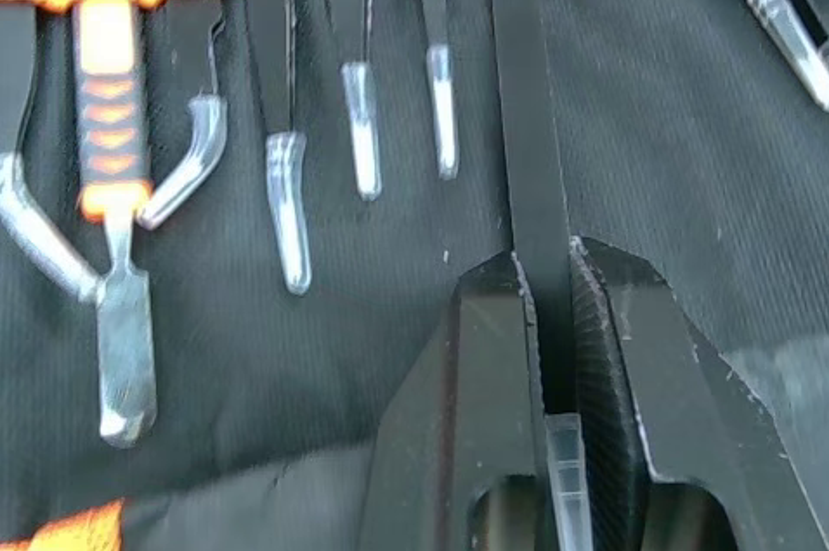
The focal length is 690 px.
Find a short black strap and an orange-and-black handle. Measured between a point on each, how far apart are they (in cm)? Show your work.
Short black strap: pixel (536, 196), depth ≈ 11.0 cm
Orange-and-black handle: pixel (104, 26), depth ≈ 12.2 cm
Difference across the image ≈ 8.3 cm
Depth difference = 12.2 - 11.0 = 1.2 cm
Straight-line distance = sqrt(difference across the image^2 + depth difference^2) = sqrt(8.3^2 + 1.2^2) = 8.4 cm
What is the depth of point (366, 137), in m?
0.118
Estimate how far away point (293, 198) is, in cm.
11.4
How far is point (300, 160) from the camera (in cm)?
11.7
